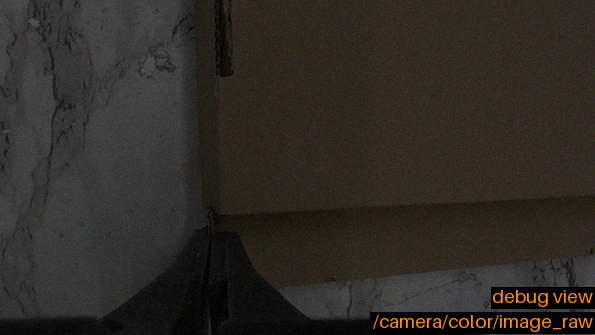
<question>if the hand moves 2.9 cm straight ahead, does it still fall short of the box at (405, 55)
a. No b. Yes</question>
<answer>b. Yes</answer>
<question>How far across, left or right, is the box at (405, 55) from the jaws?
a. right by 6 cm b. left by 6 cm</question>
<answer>a. right by 6 cm</answer>
